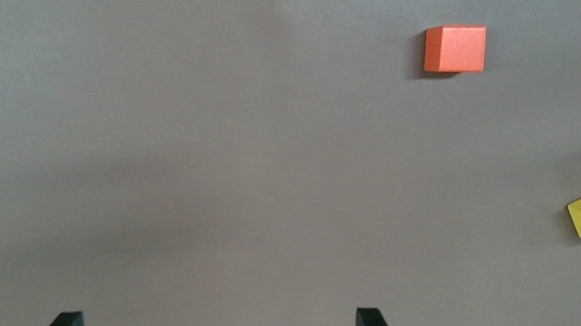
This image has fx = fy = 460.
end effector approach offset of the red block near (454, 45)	34.2 centimeters
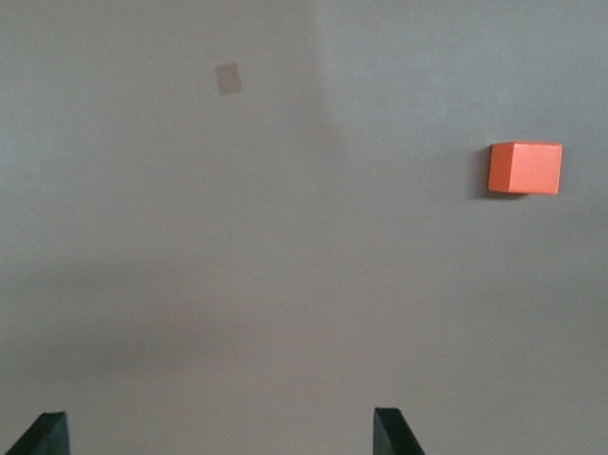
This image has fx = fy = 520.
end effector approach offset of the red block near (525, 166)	33.9 centimeters
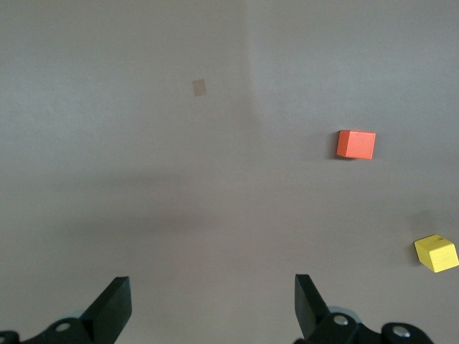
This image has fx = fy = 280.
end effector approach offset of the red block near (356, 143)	34.4 centimeters
